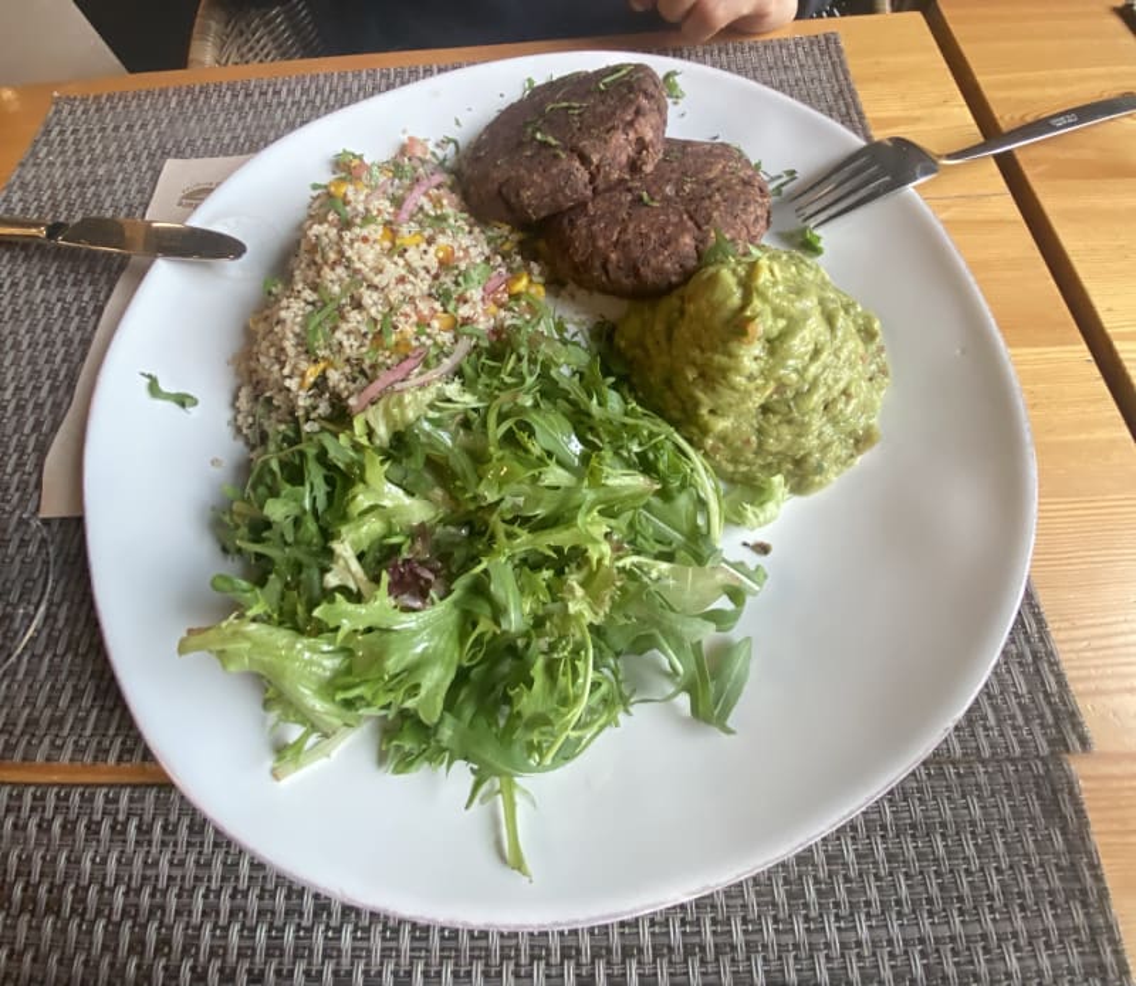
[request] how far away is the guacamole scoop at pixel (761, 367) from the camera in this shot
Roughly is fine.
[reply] 0.34 metres
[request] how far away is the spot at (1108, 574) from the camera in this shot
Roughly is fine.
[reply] 0.34 metres
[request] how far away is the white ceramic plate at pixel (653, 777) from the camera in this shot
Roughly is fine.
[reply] 0.31 metres
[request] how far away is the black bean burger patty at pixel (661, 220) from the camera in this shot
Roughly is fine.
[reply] 0.36 metres
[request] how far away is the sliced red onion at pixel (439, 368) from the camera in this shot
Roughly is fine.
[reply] 0.36 metres
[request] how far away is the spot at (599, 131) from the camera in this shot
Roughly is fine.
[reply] 0.37 metres
